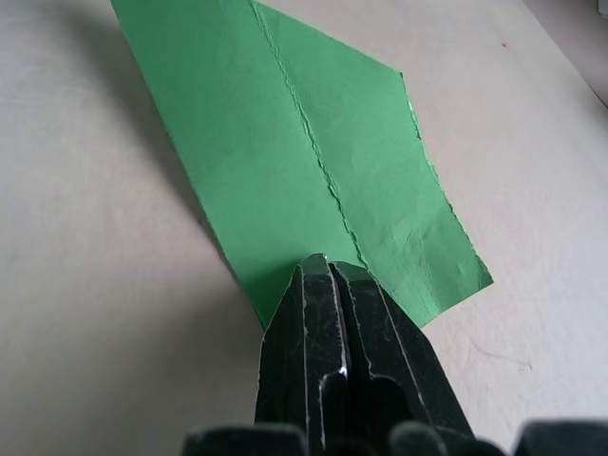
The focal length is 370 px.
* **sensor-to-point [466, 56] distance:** 20 cm
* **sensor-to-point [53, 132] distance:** 9 cm
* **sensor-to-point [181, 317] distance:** 9 cm
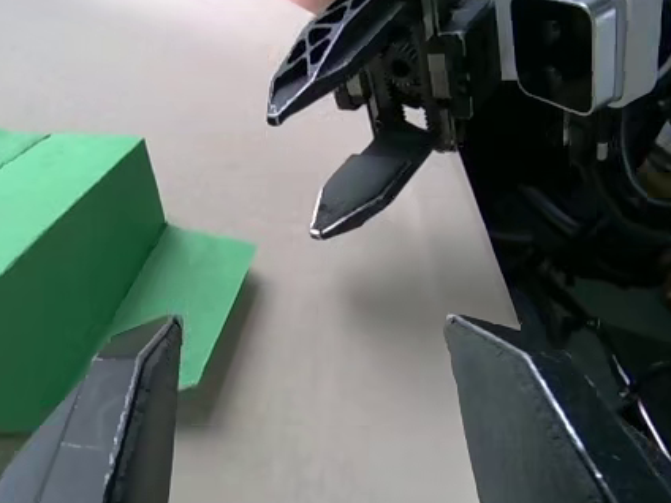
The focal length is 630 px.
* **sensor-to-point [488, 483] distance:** 9 cm
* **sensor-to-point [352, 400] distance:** 22 cm
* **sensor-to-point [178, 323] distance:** 9 cm
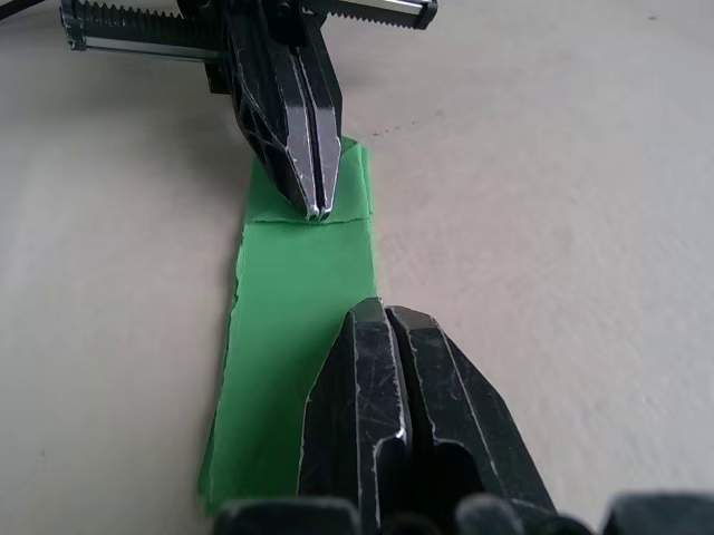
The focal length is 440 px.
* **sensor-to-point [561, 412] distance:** 10 cm
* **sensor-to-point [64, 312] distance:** 12 cm
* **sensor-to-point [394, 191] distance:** 14 cm
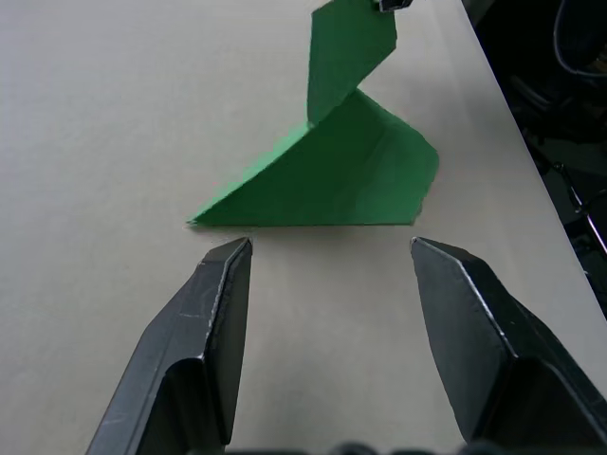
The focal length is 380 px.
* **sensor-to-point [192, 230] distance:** 14 cm
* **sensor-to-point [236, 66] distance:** 21 cm
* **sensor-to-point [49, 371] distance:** 10 cm
